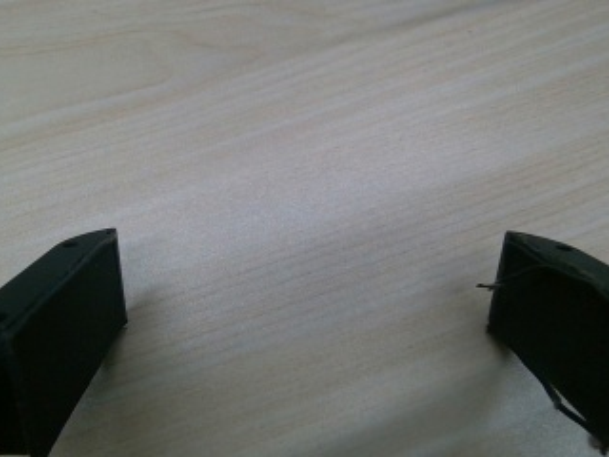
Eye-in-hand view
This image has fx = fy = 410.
Operator: Say the depth of pixel (269, 145).
Robot: Roughly 12.5 cm.
Operator: If you measured from the camera, would pixel (267, 48) or pixel (278, 349) be closer?
Robot: Pixel (278, 349).
Operator: Based on this photo, what's the distance between pixel (147, 349) and pixel (235, 231)?
Robot: Roughly 3.8 cm.
Operator: Can you tell how far pixel (235, 231) is from the camera?
Robot: Roughly 11.2 cm.
Operator: What distance is pixel (200, 368) from the camera at?
Robot: Roughly 9.7 cm.
Operator: I'd like the distance from the camera to pixel (282, 210).
Robot: Roughly 11.6 cm.
Operator: Say the depth of pixel (147, 349).
Robot: Roughly 9.8 cm.
